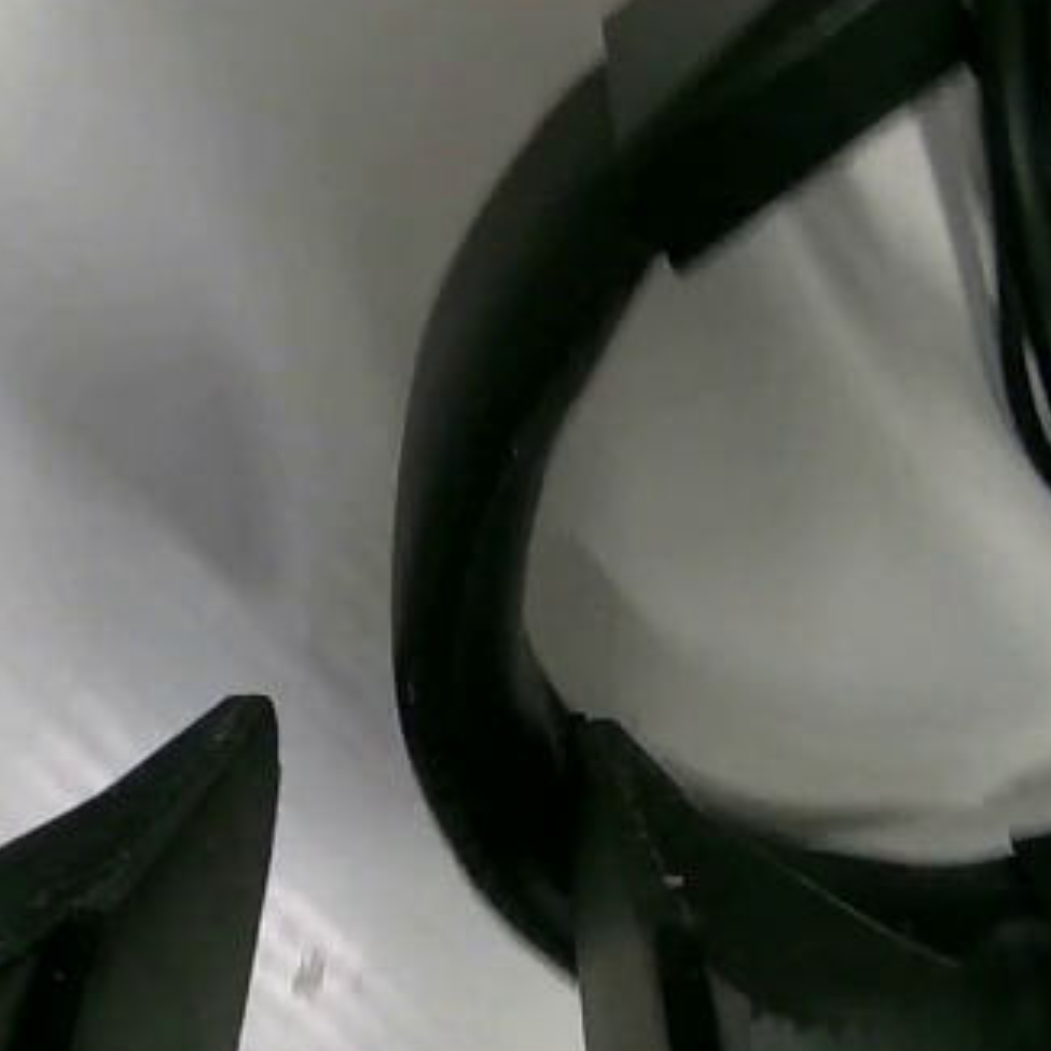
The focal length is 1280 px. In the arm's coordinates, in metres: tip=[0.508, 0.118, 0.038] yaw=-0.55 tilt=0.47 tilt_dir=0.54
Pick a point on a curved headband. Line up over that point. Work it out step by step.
Curved headband: pixel (473, 531)
Where the gripper would land: (414, 732)
Error right in the image ≈ 0.005 m
Error up in the image ≈ 0.031 m
Image right, in the arm's axes = (cos(yaw), sin(yaw)) = (cos(-0.55), sin(-0.55)) = (0.853, -0.523)
Image up, in the arm's axes = (-sin(yaw), cos(yaw)) = (0.523, 0.853)
Move = error right × image right + error up × image up = 0.005 × (0.853, -0.523) + 0.031 × (0.523, 0.853) = (0.020, 0.024) m
Target = tip + move = (0.508, 0.118) + (0.020, 0.024) = (0.528, 0.142) m
Length of the move = √(0.020² + 0.024²) = 0.031 m
Lined up before the move (within 0.02 m)? 0.031 ≥ 0.02, so no
